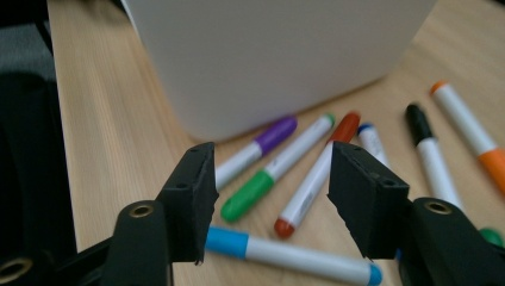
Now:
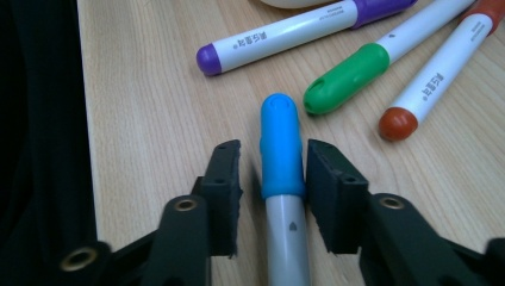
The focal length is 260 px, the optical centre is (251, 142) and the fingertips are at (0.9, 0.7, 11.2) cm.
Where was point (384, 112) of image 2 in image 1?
[276, 220]
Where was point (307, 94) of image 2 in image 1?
[222, 210]
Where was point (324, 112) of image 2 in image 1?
[235, 218]
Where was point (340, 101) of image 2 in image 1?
[244, 211]
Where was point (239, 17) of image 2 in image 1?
[181, 148]
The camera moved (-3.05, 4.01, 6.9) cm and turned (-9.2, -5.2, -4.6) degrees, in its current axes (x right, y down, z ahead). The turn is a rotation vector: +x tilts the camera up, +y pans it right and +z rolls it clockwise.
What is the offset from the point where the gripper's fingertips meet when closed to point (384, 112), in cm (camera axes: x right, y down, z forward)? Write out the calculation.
Match in image 1: (276, 220)
Lens distortion: small
Corrected for the turn = (276, 220) rotated by (9.2, 5.2, 4.6) degrees = (294, 180)
Parallax in x = 294 - 384 = -90 px
Pixels from centre = 294 - 251 = 43 px
Depth = (focal length * move right - pixels from centre * move ahead) / parallax = (260 * (-3.05) - 43 * 6.9) / (-90) = (-793 - 296.7) / (-90) = -1089.7 / (-90) = 12.1 cm
Right of the camera = (x - centre x) * depth / focal length = (384 - 251) * 12.1 / 260 = 6.2 cm
Down from the camera = (y - centre y) * depth / focal length = (112 - 142) * 12.1 / 260 = -1.4 cm
From the fingertips = (right, down, depth) - fingertips = (6.2, -1.4, 12.1) - (0.9, 0.7, 11.2) = (5.3, -2.1, 0.9) cm
Is that point where the fingertips would close? no
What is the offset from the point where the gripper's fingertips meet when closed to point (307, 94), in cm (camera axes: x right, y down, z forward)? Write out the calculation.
Match in image 1: (222, 210)
Lens distortion: small
Corrected for the turn = (222, 210) rotated by (9.2, 5.2, 4.6) degrees = (243, 165)
Parallax in y = 165 - 94 = 71 px
Pixels from centre = 165 - 142 = 23 px
Depth = (focal length * move down - pixels from centre * move ahead) / parallax = (260 * 4.01 - 23 * 6.9) / 71 = (1042.6 - 158.7) / 71 = 883.9 / 71 = 12.4 cm
Right of the camera = (x - centre x) * depth / focal length = (307 - 251) * 12.4 / 260 = 2.7 cm
Down from the camera = (y - centre y) * depth / focal length = (94 - 142) * 12.4 / 260 = -2.3 cm
From the fingertips = (right, down, depth) - fingertips = (2.7, -2.3, 12.4) - (0.9, 0.7, 11.2) = (1.8, -3.0, 1.2) cm
Is that point where the fingertips would close? no
